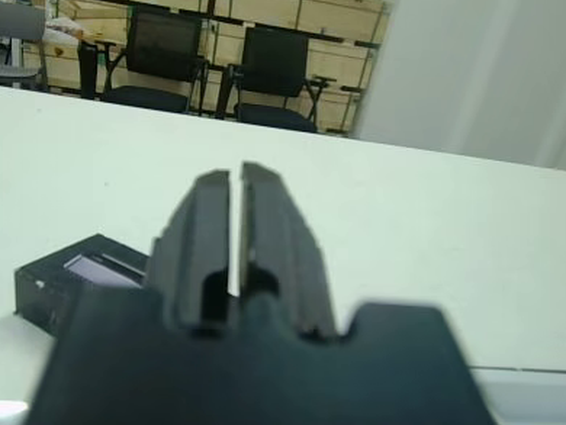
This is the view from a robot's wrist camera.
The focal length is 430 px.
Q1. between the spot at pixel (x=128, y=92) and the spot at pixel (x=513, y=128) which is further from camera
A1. spot at pixel (x=513, y=128)

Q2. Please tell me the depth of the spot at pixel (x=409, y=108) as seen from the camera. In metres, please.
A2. 2.82

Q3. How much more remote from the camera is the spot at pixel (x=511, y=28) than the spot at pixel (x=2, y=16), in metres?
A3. 0.52

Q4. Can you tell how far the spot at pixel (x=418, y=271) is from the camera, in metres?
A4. 0.33

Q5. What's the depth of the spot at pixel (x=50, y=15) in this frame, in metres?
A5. 2.47

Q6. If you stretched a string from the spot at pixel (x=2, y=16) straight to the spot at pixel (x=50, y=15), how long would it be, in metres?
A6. 0.36

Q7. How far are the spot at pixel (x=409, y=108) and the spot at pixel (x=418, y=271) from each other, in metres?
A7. 2.67

